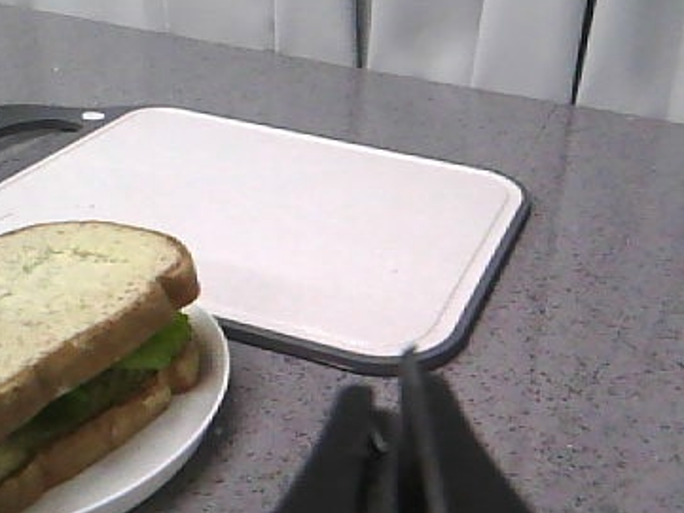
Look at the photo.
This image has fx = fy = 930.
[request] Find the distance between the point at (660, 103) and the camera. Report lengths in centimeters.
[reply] 77.8 centimeters
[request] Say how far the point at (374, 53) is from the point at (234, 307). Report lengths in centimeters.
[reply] 42.8 centimeters
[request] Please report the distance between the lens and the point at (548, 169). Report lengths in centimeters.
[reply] 66.9 centimeters
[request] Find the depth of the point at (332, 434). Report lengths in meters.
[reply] 0.099 meters
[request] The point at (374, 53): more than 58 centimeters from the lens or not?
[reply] Yes
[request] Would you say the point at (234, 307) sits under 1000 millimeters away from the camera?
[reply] Yes
